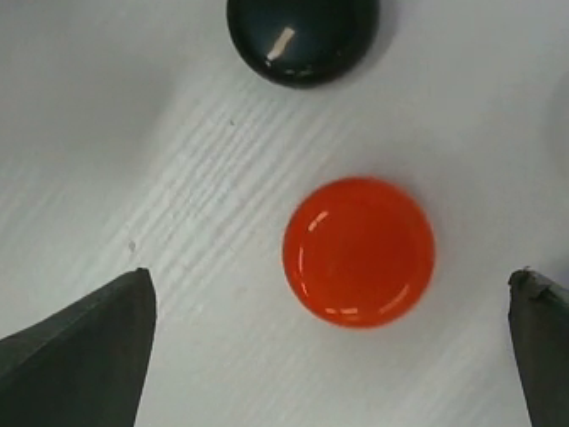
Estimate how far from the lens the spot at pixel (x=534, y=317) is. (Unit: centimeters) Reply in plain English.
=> Estimated at 12.7 centimeters.
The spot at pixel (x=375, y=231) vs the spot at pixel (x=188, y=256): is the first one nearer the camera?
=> yes
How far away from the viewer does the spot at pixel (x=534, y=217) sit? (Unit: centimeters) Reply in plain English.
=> I'd say 21.1 centimeters.
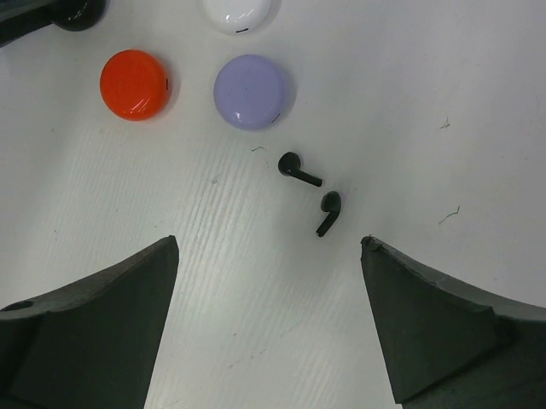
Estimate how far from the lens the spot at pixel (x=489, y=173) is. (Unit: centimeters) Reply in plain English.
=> Estimated at 21.2 centimeters.
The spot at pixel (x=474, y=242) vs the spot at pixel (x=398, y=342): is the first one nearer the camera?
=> no
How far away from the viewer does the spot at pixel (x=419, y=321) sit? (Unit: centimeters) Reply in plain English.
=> I'd say 9.1 centimeters.
